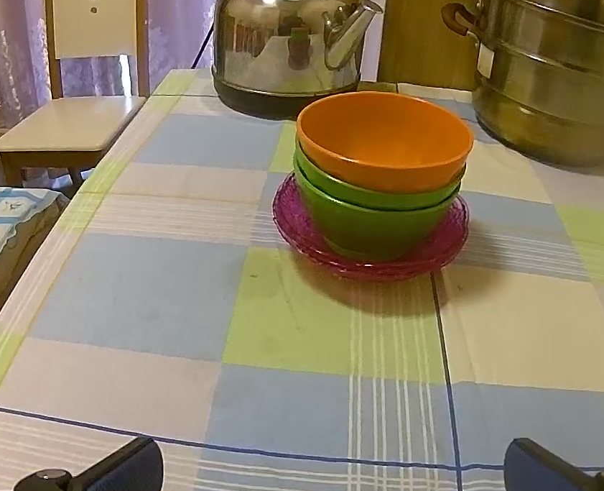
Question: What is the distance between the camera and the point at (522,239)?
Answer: 54.1 centimeters

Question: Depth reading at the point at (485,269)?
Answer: 49.6 centimeters

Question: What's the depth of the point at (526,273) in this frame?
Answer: 49.4 centimeters

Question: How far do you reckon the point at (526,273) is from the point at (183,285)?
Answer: 32.6 centimeters

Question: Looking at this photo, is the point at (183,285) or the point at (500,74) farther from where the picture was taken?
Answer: the point at (500,74)

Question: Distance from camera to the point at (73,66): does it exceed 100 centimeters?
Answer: yes

